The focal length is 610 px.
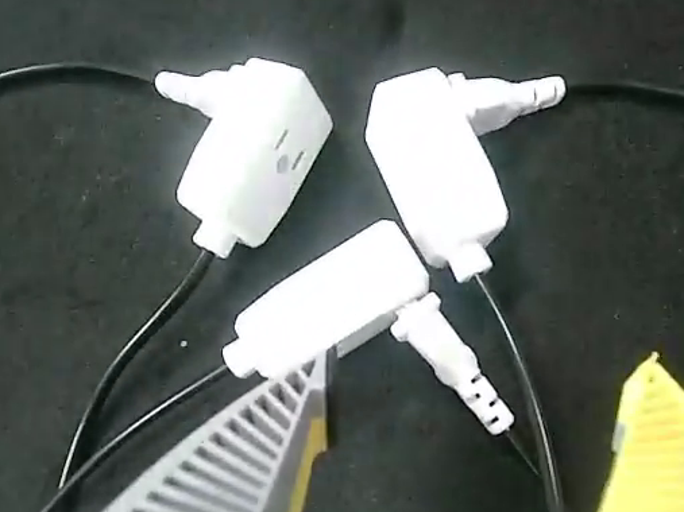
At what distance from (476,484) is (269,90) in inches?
4.69

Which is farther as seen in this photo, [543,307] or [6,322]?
[6,322]

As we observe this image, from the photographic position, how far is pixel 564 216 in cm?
17.6

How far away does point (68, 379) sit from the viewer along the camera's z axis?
0.186 meters

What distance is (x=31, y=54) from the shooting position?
0.734ft

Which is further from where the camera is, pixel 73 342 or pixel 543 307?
pixel 73 342

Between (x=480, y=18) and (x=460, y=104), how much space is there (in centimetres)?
5.1

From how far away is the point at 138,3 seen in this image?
0.222m

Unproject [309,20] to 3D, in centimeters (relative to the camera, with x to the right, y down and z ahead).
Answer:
(-1.1, -7.9, 20.9)

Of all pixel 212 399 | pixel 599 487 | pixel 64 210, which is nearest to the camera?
pixel 599 487

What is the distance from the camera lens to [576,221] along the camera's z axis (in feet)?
0.573

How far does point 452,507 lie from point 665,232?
96 mm

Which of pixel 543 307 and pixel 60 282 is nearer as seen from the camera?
pixel 543 307

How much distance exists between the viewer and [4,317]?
7.71 inches

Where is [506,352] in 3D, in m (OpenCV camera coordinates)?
(0.045, 0.026, 0.167)

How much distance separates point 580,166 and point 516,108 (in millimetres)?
26

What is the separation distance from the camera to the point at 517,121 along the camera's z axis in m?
0.186

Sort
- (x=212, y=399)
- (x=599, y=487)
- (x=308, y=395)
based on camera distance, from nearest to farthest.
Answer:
(x=308, y=395) → (x=599, y=487) → (x=212, y=399)

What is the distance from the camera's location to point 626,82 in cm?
18.2

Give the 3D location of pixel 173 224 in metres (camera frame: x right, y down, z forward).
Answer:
(-0.053, -0.010, 0.196)

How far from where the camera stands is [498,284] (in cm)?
17.3

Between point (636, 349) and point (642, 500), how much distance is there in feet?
0.284

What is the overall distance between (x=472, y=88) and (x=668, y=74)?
0.064 metres
